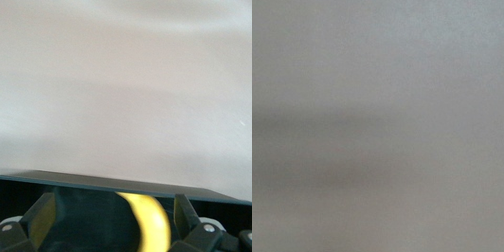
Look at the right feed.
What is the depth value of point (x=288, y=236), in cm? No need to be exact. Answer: From where the picture was taken, point (x=288, y=236) is about 68 cm away.
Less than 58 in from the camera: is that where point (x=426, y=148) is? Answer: yep
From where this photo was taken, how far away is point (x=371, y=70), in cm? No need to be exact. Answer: Relative to the camera, point (x=371, y=70) sits at a depth of 62 cm.
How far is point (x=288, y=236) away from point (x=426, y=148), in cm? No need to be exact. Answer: Point (x=426, y=148) lies at a distance from point (x=288, y=236) of about 30 cm.
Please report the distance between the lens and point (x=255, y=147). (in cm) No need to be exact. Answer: Relative to the camera, point (x=255, y=147) sits at a depth of 65 cm.
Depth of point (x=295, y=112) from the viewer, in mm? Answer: Looking through the camera, point (x=295, y=112) is about 637 mm away.
